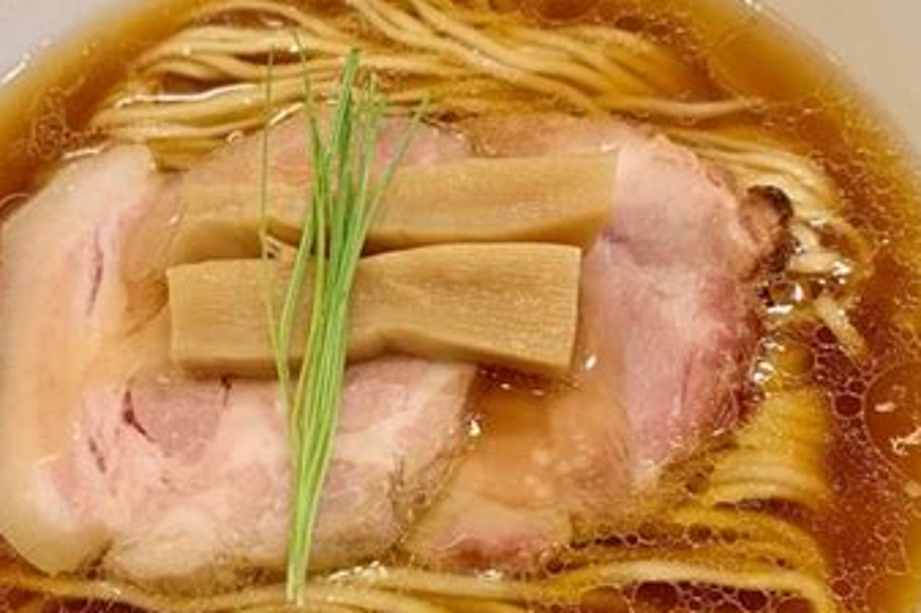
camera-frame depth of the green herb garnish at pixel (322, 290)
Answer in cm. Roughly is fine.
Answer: 34cm.
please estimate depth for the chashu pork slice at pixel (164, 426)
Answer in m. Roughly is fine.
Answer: 0.34m.
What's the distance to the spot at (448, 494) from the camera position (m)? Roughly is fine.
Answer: 0.34m.
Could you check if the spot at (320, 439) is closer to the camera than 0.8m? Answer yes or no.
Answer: Yes.
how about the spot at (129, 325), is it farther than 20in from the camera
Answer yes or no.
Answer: No.
